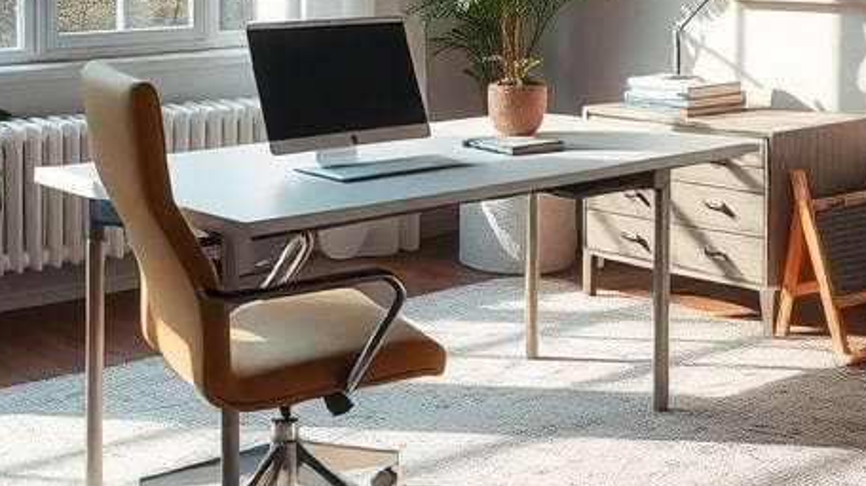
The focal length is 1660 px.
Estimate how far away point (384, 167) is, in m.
3.62
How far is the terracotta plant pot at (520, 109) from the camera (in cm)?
412.1
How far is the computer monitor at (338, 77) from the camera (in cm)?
359.4
